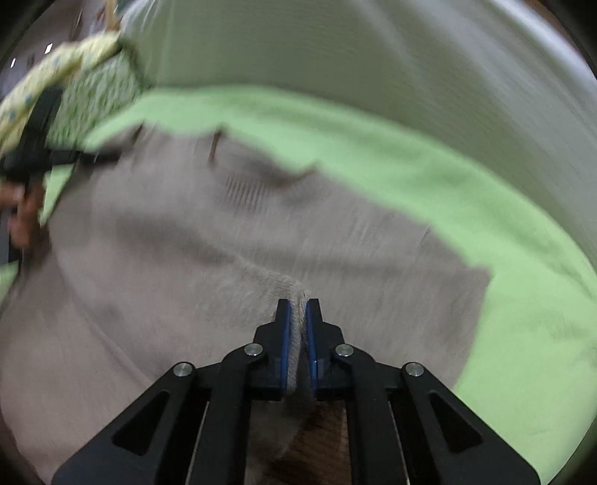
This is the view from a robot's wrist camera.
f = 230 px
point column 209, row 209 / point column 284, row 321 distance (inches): 5.3
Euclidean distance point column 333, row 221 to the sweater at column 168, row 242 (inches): 5.4
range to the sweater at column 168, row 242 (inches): 6.8
